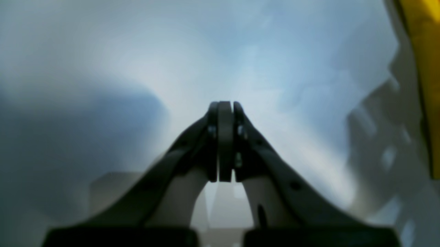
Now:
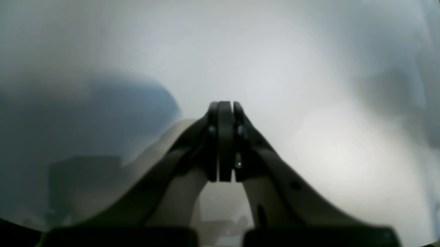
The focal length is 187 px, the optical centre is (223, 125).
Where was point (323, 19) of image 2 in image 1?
[228, 72]
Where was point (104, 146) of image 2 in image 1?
[36, 226]
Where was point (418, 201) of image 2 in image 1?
hidden
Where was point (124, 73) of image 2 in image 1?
[45, 157]
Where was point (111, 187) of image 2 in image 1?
out of view
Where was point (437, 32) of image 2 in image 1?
[353, 59]
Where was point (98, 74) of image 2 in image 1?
[22, 161]
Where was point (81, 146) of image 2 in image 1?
[17, 228]
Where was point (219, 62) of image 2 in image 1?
[131, 131]
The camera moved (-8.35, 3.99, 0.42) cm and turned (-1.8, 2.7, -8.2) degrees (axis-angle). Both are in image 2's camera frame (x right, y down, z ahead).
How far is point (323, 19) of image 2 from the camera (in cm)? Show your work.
Match in image 1: (228, 72)
Lens distortion: small
With the camera's turn undone = (228, 72) rotated by (1.8, -2.7, 8.2) degrees = (227, 66)
Parallax in x = 227 - 323 = -96 px
Pixels from centre = 227 - 223 = 4 px
Depth = (focal length × move right - pixels from centre × move ahead) / parallax = (187 × (-8.35) - 4 × 0.42) / (-96) = (-1561.45 - 1.68) / (-96) = -1563.13 / (-96) = 16.3 cm
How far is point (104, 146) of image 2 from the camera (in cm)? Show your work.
Match in image 1: (36, 226)
Lens distortion: too large to triangulate
Depth by eye ≈ 14.5 cm
